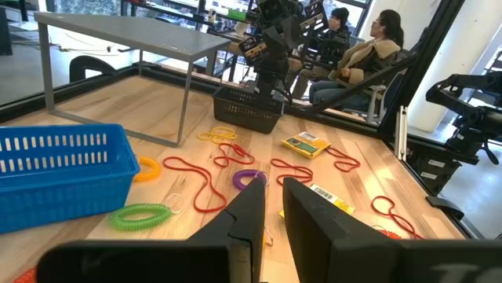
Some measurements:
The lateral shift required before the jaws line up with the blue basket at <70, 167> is 23.7 cm left.
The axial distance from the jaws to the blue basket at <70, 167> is 18.7 cm.
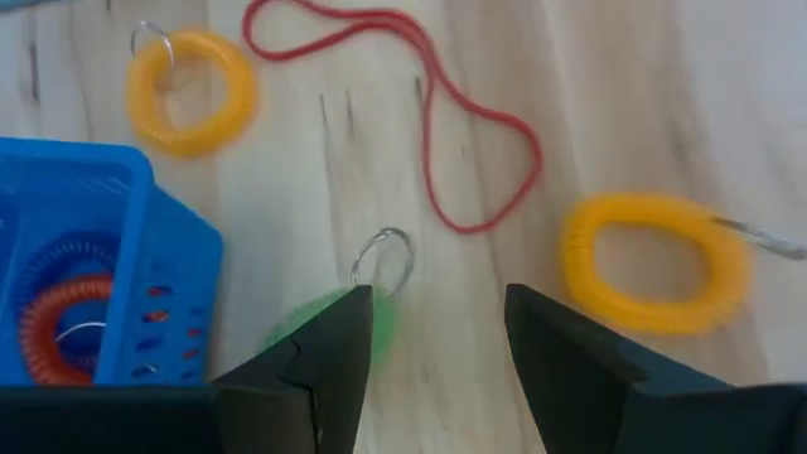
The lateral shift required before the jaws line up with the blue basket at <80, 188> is 10.7 cm left.
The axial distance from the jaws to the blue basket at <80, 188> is 2.1 cm.
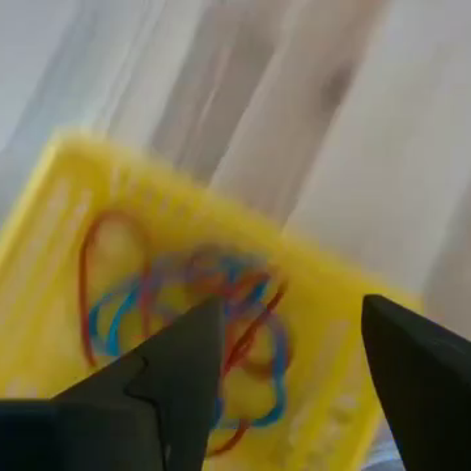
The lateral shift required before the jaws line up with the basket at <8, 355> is 10.9 cm left.
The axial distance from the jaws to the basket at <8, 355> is 4.3 cm.
